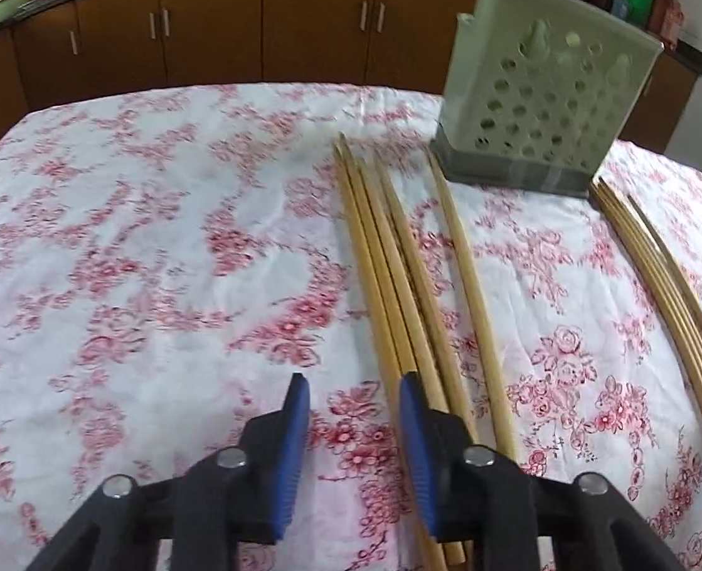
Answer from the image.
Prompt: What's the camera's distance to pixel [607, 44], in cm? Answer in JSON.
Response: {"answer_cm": 16.0}

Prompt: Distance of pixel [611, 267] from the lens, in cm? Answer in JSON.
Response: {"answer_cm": 20.7}

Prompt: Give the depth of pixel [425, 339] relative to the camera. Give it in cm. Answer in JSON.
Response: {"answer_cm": 15.7}

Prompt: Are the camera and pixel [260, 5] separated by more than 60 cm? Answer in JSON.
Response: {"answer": true}

